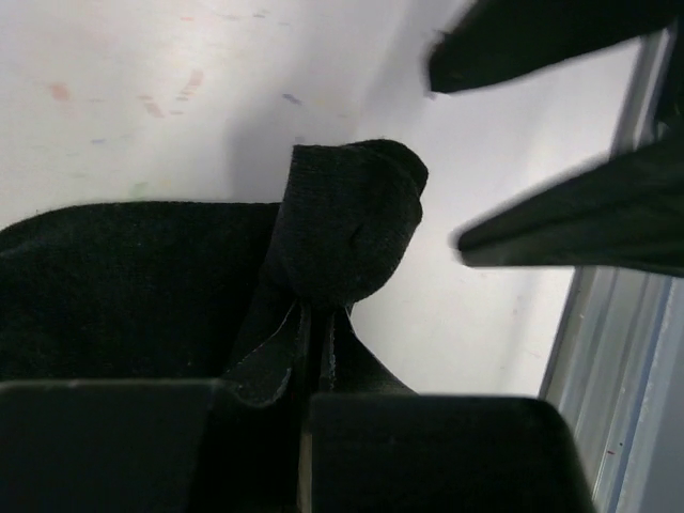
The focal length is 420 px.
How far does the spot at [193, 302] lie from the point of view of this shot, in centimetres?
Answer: 14.7 centimetres.
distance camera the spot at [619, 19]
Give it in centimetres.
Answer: 8.9 centimetres.
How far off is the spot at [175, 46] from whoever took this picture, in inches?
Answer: 5.8 inches.
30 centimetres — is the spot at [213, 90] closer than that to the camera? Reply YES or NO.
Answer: YES.
